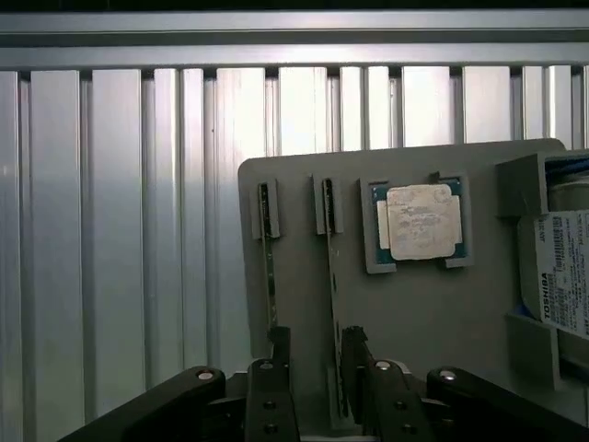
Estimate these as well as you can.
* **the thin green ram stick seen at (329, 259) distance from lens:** 213 mm
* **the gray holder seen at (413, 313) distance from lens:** 223 mm
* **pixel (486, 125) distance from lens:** 232 mm
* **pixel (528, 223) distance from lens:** 207 mm
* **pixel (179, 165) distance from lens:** 232 mm
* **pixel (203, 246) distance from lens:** 230 mm
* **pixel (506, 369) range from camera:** 223 mm
